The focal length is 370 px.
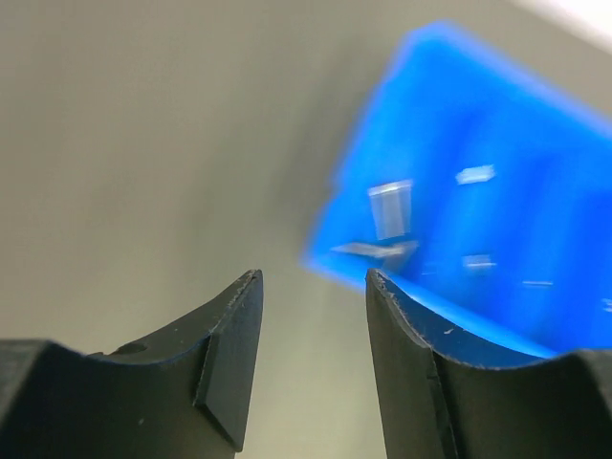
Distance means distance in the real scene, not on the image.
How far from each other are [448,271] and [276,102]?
215 millimetres

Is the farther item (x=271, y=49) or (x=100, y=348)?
(x=271, y=49)

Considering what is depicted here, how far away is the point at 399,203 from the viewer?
334 millimetres

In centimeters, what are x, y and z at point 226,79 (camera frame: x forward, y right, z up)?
(31.9, -7.3, 12.9)

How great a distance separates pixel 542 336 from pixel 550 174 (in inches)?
6.13

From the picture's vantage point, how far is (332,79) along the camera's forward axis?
0.338 meters

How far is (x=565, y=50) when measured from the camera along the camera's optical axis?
397 millimetres

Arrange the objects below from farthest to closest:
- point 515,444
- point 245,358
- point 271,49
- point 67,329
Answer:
1. point 271,49
2. point 67,329
3. point 245,358
4. point 515,444

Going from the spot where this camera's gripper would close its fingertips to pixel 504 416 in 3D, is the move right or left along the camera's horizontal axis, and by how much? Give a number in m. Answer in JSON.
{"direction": "right", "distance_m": 0.023}

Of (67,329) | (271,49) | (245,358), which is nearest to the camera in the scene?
(245,358)

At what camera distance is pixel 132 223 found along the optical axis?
0.957 ft

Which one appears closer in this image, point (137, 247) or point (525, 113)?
point (137, 247)

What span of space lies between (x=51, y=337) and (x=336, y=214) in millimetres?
234

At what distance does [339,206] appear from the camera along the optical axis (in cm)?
31.2

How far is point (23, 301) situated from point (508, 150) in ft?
1.420

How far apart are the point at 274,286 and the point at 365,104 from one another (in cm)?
18.3

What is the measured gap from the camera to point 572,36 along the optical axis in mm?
401

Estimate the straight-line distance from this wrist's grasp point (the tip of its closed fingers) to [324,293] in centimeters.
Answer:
17.2

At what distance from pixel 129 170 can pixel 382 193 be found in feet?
0.695

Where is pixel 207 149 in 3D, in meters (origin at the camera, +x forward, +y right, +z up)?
(0.309, -0.086, 0.067)

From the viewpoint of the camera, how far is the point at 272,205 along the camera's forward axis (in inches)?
12.42

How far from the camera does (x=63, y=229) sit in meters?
0.281

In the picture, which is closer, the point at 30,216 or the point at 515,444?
the point at 515,444

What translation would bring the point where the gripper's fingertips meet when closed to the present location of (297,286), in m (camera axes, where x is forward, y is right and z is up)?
(0.164, -0.012, -0.028)

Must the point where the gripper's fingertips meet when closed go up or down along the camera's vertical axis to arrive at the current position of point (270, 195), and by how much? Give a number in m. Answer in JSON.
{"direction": "up", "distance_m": 0.048}

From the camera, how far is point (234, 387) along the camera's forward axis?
9.8 centimetres

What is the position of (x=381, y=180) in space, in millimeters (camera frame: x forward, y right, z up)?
(333, 62, 44)
